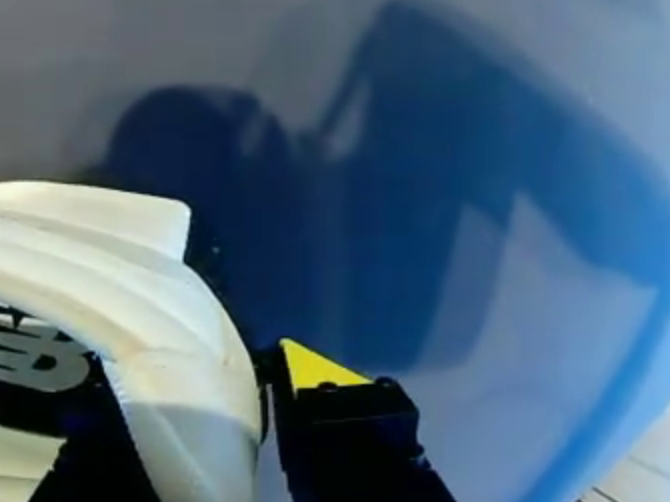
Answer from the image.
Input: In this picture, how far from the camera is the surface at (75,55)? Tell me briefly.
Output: Maybe 12.1 cm.
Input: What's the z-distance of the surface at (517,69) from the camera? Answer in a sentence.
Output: The surface at (517,69) sits about 20.8 cm away.
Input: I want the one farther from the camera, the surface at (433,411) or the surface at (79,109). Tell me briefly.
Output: Farther: the surface at (433,411)
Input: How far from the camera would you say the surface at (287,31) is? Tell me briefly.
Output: About 15.2 cm.
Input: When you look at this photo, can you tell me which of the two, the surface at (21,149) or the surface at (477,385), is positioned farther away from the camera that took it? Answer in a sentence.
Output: The farther one is the surface at (477,385).
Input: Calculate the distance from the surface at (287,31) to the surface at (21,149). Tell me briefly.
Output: About 11.6 cm apart.
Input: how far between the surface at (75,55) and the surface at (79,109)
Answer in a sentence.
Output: That's roughly 2.2 cm.
